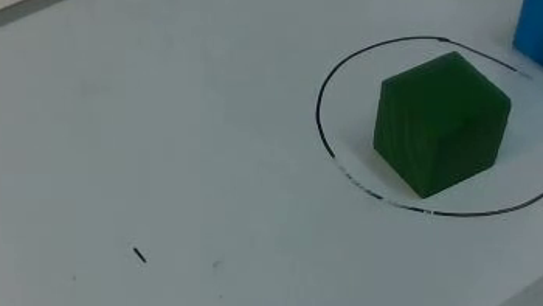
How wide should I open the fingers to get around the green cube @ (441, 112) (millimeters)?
73

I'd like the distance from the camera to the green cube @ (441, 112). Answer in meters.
0.489

